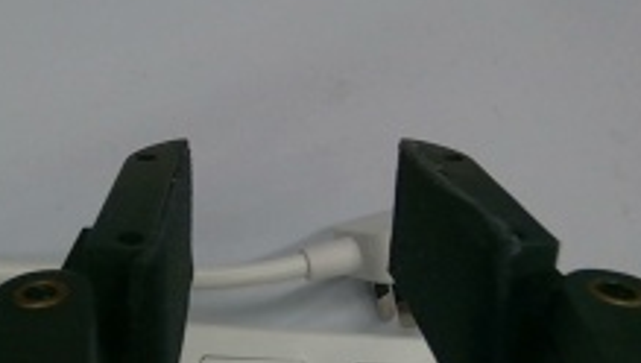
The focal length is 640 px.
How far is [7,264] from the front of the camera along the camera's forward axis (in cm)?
18.1

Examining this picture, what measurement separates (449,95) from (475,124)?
0.053 ft

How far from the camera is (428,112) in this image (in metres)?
0.262

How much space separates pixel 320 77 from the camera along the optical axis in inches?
10.09

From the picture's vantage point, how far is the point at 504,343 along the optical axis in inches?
3.30

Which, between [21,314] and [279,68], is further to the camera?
[279,68]

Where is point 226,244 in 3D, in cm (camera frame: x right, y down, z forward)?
(-3.2, 2.2, 21.6)

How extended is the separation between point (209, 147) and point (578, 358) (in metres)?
0.176

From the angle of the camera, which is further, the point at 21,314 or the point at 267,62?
the point at 267,62

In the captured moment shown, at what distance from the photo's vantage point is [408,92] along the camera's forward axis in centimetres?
26.4

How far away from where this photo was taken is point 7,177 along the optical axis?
20.5 centimetres

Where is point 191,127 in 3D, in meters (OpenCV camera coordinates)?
(-0.048, -0.020, 0.232)

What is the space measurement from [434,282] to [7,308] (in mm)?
61

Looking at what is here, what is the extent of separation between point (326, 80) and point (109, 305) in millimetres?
190

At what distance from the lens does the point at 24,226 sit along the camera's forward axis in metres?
0.200

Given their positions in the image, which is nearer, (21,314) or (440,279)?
(21,314)

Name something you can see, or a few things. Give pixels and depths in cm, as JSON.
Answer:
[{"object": "plug", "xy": [349, 259], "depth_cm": 19.9}]

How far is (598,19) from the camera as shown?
1.022ft
